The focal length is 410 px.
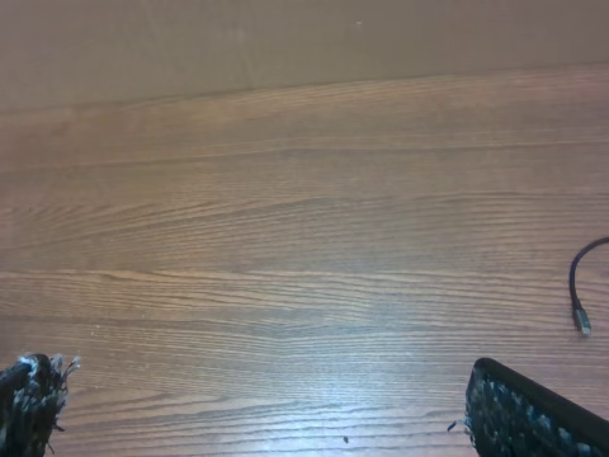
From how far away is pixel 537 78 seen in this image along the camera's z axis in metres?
0.70

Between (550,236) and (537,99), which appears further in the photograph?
(537,99)

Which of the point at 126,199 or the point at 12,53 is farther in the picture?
the point at 12,53

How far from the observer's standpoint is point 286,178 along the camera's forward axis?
25.33 inches

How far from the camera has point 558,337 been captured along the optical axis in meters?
0.48

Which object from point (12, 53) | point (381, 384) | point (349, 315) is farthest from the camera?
point (12, 53)

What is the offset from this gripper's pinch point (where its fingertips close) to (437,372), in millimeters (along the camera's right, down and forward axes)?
(155, 127, 380)

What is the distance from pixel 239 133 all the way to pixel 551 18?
1.677 ft

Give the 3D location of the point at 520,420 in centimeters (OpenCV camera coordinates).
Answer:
(4.0, 3.6, 7.9)

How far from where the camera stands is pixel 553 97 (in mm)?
676

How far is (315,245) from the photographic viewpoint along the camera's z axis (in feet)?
1.89

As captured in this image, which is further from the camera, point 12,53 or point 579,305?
point 12,53

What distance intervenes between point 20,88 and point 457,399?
92.2 centimetres

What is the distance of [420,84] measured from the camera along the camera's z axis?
72.3 centimetres

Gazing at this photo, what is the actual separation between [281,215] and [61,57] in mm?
514

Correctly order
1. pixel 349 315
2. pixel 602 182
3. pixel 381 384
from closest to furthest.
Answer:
pixel 381 384 < pixel 349 315 < pixel 602 182

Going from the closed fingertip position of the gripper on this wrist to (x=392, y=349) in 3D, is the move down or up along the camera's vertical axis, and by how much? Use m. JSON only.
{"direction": "down", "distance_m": 0.107}

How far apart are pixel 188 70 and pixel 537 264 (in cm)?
63.1

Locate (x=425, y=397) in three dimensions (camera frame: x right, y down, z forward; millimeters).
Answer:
(131, 185, 462)

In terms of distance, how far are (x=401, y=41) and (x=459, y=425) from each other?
1.847ft

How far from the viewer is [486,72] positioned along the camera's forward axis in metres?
0.72

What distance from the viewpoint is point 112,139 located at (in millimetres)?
736

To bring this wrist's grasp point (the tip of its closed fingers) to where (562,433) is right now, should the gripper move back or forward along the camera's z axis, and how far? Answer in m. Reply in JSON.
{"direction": "back", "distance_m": 0.025}

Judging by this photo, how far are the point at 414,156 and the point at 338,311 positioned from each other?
274mm

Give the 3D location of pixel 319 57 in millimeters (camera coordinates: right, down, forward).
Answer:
(24, -293, 709)

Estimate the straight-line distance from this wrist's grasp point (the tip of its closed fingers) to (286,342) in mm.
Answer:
426

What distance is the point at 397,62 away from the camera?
0.71 m
